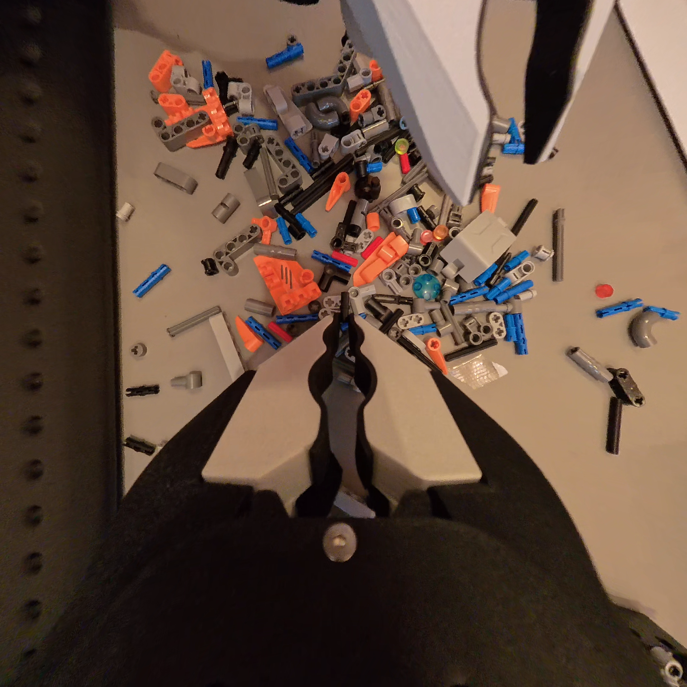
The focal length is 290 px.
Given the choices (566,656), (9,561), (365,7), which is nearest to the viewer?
(566,656)

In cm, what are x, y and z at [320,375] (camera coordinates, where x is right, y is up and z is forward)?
(-0.8, -1.1, 10.0)

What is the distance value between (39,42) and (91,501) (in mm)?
248

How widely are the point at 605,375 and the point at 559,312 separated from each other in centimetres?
4.2

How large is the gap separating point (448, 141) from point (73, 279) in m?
0.187

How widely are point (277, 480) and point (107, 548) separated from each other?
0.103ft

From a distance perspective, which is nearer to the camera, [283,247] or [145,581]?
[145,581]

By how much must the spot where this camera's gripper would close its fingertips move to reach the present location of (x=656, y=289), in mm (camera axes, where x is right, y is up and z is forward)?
(186, 17, 19)

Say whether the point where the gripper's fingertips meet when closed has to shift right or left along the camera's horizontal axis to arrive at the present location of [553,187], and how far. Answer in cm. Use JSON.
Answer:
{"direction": "right", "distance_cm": 12.8}

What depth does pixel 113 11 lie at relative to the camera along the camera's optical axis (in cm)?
18.1

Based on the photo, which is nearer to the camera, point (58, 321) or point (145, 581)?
point (145, 581)

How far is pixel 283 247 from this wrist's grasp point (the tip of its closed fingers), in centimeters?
5.5

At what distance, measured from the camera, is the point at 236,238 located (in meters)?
0.165

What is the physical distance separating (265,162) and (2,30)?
0.154m

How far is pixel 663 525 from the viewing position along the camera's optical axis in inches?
6.35

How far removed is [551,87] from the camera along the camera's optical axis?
82 mm

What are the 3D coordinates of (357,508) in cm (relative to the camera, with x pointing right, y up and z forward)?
(0.8, -8.8, 15.4)

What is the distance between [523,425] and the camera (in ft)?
0.543

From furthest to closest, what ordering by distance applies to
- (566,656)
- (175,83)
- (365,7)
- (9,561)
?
(175,83) > (9,561) > (365,7) > (566,656)

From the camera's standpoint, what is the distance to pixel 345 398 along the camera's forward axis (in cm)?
16.6

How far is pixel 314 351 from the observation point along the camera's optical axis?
0.103 meters

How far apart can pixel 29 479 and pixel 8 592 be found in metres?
0.052

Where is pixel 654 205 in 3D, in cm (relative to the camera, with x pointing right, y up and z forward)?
(19.0, 8.4, 17.6)

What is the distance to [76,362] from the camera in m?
0.149

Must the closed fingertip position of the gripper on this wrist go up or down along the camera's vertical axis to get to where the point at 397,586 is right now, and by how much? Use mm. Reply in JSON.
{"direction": "down", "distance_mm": 52}

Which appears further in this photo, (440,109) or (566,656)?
(440,109)

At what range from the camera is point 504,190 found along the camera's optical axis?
176 millimetres
